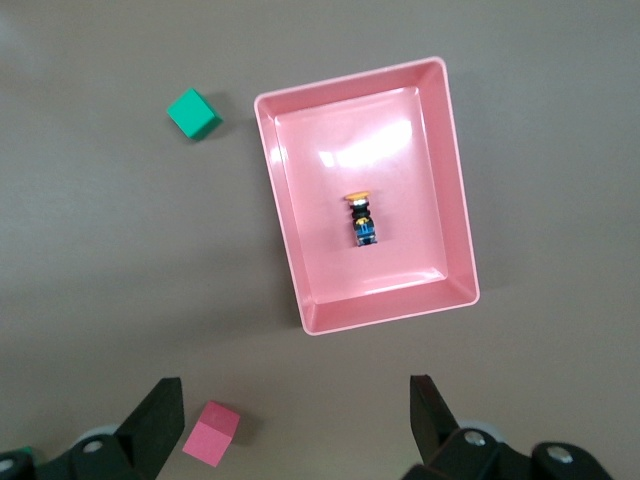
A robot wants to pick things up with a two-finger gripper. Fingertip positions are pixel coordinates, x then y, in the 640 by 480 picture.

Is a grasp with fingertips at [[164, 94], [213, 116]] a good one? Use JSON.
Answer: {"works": false, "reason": "finger_hits_object"}

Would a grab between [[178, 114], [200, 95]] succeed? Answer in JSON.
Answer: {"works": false, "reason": "too_narrow"}

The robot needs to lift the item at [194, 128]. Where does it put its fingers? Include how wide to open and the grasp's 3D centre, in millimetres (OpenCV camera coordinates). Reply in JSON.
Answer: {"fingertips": [[179, 132], [217, 100]], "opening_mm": 71, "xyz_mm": [-177, -179, 551]}

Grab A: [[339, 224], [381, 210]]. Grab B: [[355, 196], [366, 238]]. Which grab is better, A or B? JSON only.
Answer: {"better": "A", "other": "too_narrow"}

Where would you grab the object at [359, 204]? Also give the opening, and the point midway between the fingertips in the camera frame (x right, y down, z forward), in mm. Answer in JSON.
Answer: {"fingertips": [[345, 222], [377, 214]], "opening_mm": 49, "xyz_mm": [58, -35, 582]}

